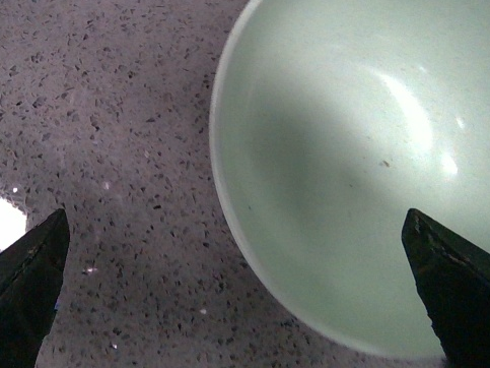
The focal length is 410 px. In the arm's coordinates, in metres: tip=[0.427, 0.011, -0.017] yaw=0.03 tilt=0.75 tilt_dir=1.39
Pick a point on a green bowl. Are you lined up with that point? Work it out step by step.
Green bowl: pixel (364, 104)
Going straight down, the gripper lands at: (182, 217)
Offset right in the picture ~ 0.076 m
Offset up in the picture ~ 0.049 m
Picture right, in the arm's axes = (cos(yaw), sin(yaw)) = (cos(0.03), sin(0.03)) = (1.000, 0.030)
Picture up, in the arm's axes = (-sin(yaw), cos(yaw)) = (-0.030, 1.000)
Move = offset right * picture right + offset up * picture up = 0.076 * (1.000, 0.030) + 0.049 * (-0.030, 1.000) = (0.075, 0.051) m
Target = tip + move = (0.427, 0.011) + (0.075, 0.051) = (0.502, 0.062) m
Length of the move = sqrt(0.075**2 + 0.051**2) = 0.091 m
Lined up (within 0.02 m)? 0.091 >= 0.02, so no
